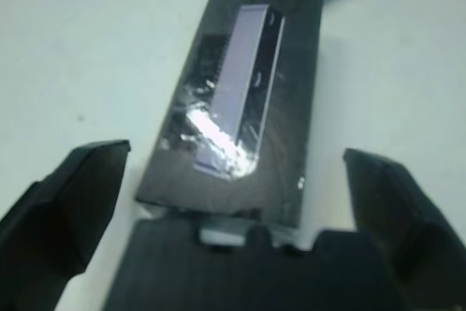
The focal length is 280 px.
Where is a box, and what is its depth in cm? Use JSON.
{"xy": [228, 158], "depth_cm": 9.4}
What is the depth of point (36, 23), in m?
0.17
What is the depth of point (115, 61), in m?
0.15
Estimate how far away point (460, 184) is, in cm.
10.9
